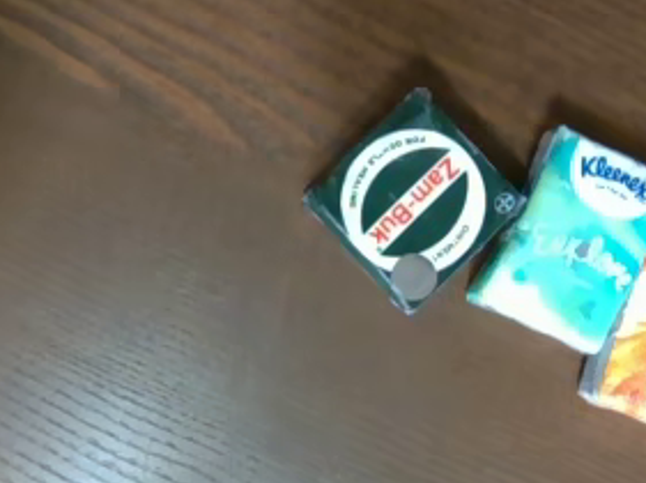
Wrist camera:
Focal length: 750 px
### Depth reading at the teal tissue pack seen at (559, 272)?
280 millimetres

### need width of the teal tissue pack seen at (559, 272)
49 millimetres

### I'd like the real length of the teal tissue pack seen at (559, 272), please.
73 millimetres

